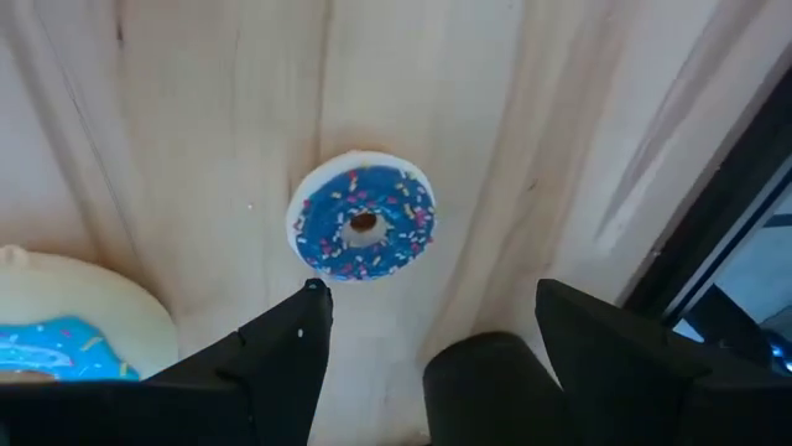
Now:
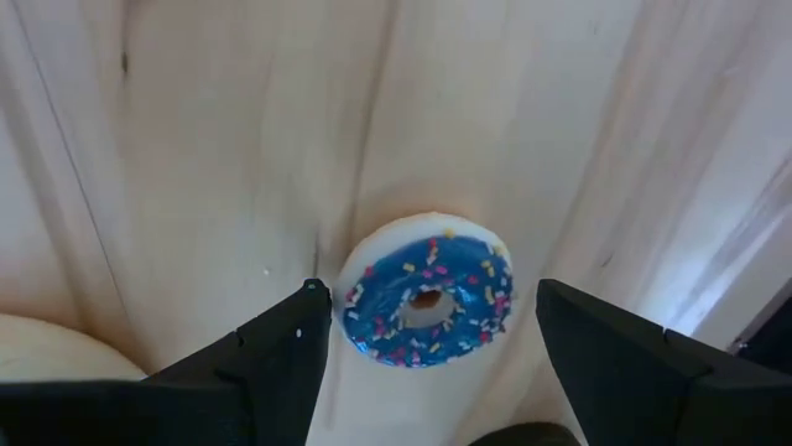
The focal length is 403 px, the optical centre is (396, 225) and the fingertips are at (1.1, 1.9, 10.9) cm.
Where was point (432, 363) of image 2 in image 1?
[379, 274]
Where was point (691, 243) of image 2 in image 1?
[602, 165]
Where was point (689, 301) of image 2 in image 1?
[609, 216]
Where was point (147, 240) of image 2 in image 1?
[149, 186]
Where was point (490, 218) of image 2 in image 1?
[425, 152]
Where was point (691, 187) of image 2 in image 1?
[594, 117]
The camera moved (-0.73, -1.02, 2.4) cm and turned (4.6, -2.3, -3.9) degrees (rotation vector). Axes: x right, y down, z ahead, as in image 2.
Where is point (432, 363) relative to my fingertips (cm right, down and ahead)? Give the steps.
In image 1: (379, 274)
Lens distortion: small
With the camera's turn undone = (379, 274) rotated by (-4.6, 2.3, 3.9) degrees = (391, 306)
Parallax in y = 306 - 363 = -57 px
Pixels from centre = 306 - 225 = 81 px
Depth = (focal length * move down - pixels from centre * move ahead) / parallax = (403 * (-1.02) - 81 * 2.4) / (-57) = (-411.06 - 194.4) / (-57) = -605.46 / (-57) = 10.6 cm
Right of the camera = (x - centre x) * depth / focal length = (432 - 396) * 10.6 / 403 = 0.9 cm
Down from the camera = (y - centre y) * depth / focal length = (363 - 225) * 10.6 / 403 = 3.6 cm
Offset = (right, down, depth) - fingertips = (0.9, 3.6, 10.6) - (1.1, 1.9, 10.9) = (-0.2, 1.7, -0.3) cm
Between the fingers? maybe
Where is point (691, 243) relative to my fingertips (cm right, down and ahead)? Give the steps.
In image 1: (602, 165)
Lens distortion: small
With the camera's turn undone = (602, 165) rotated by (-4.6, 2.3, 3.9) degrees = (624, 212)
Parallax in x = 624 - 691 = -67 px
Pixels from centre = 624 - 396 = 228 px
Depth = (focal length * move right - pixels from centre * move ahead) / parallax = (403 * (-0.73) - 228 * 2.4) / (-67) = (-294.19 - 547.2) / (-67) = -841.39 / (-67) = 12.6 cm
Right of the camera = (x - centre x) * depth / focal length = (691 - 396) * 12.6 / 403 = 9.2 cm
Down from the camera = (y - centre y) * depth / focal length = (243 - 225) * 12.6 / 403 = 0.6 cm
Offset = (right, down, depth) - fingertips = (9.2, 0.6, 12.6) - (1.1, 1.9, 10.9) = (8.1, -1.3, 1.7) cm
Between the fingers? no
